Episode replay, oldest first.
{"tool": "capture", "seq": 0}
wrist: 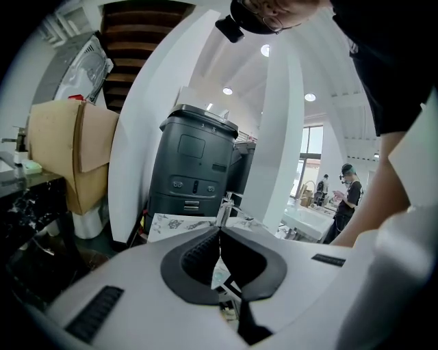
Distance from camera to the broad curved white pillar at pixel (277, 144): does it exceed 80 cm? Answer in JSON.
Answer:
{"estimate": false}
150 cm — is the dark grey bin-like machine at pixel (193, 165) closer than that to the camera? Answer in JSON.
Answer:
{"estimate": true}
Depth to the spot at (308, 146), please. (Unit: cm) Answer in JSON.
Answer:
{"estimate_cm": 451.0}
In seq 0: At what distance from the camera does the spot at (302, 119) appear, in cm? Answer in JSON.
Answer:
{"estimate_cm": 55.1}
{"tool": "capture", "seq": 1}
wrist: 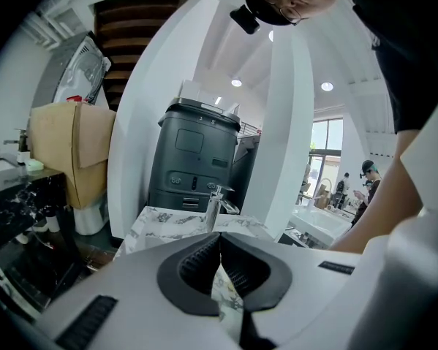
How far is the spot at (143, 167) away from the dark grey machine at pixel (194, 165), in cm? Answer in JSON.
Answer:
{"estimate_cm": 46.8}
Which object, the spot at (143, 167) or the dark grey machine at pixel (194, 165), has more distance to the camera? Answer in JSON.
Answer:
{"estimate": "spot at (143, 167)"}
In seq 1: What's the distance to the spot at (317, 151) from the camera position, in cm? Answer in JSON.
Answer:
{"estimate_cm": 433.5}
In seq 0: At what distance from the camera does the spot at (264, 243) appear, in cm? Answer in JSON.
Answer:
{"estimate_cm": 6.7}
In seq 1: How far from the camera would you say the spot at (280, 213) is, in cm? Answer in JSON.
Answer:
{"estimate_cm": 53.8}
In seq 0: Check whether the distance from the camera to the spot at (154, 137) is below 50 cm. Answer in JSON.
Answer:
{"estimate": false}
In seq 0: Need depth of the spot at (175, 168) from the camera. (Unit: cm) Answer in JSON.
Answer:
{"estimate_cm": 59.9}
